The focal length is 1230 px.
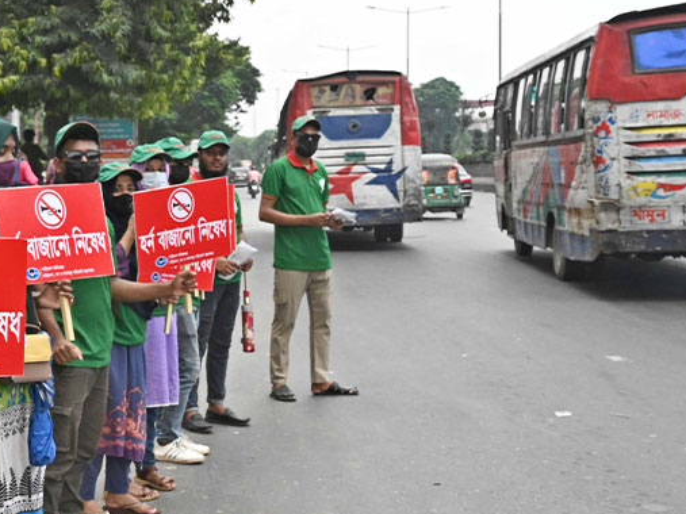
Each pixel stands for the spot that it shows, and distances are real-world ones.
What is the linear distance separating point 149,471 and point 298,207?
295 centimetres

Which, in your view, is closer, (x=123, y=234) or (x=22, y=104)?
(x=123, y=234)

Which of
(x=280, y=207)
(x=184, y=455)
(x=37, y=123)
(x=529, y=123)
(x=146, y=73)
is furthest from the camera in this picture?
(x=37, y=123)

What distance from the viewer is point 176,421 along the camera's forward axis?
714 cm

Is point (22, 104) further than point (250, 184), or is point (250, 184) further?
point (250, 184)

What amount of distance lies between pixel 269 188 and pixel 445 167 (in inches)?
911

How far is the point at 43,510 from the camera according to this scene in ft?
16.5

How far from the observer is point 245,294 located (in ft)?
27.9

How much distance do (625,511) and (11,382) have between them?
3197 mm

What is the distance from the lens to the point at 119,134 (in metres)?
30.6

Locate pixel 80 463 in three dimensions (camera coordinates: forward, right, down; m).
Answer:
(5.24, -1.13, 0.89)

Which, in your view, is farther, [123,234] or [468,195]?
[468,195]

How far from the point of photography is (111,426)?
5.73m

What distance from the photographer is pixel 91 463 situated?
5497mm

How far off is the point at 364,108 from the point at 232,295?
578 inches

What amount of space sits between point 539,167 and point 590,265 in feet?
5.18

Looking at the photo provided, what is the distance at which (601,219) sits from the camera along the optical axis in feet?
46.2

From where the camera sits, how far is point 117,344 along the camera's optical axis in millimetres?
5632

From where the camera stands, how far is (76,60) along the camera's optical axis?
23.9 metres

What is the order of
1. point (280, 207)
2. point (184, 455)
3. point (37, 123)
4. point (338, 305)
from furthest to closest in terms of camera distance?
point (37, 123) > point (338, 305) > point (280, 207) > point (184, 455)

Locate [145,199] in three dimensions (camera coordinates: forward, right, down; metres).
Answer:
(5.72, -0.92, -0.27)

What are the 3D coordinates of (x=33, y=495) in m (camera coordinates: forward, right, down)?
(4.35, -1.11, 0.86)

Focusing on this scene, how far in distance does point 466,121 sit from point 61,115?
34644 millimetres
